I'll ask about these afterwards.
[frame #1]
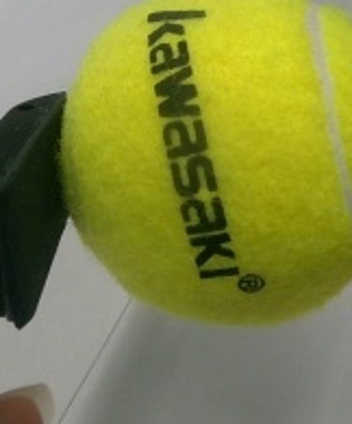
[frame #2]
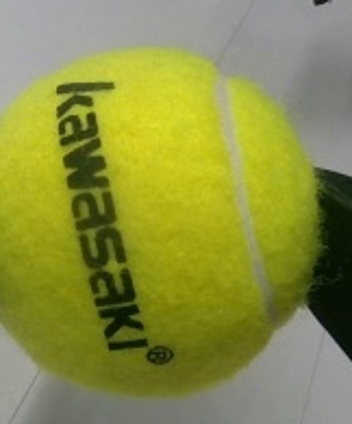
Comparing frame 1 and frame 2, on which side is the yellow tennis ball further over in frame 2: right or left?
left
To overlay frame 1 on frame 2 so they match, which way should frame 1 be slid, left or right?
left
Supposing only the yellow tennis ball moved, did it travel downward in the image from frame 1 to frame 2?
yes
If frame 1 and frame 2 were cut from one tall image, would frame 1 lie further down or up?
down
